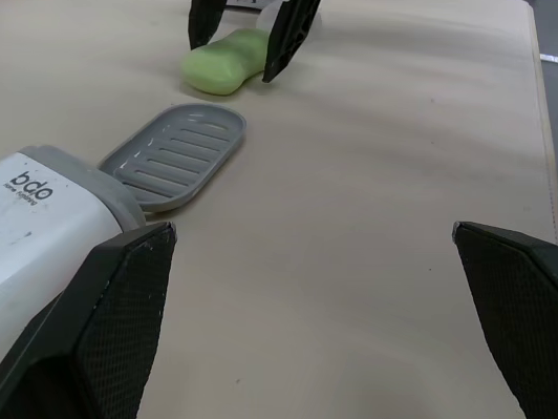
The range from the camera to the point at column 508, row 79 is 14.1 in.
From the viewpoint of this photo, the point at column 161, row 147 is 9.5 in away.
The distance between the lens and the point at column 537, row 287 is 2.7 in.
Taking the point at column 147, row 330 as the reference, the point at column 519, row 213 is farther away by 5.3 in.
The camera sees the point at column 454, row 123 at a depth of 11.5 in.
The camera is separated from the point at column 73, row 162 by 6.5 in.
A string stretched from the point at column 508, row 79 to the point at column 161, row 147 would measure 11.9 in.
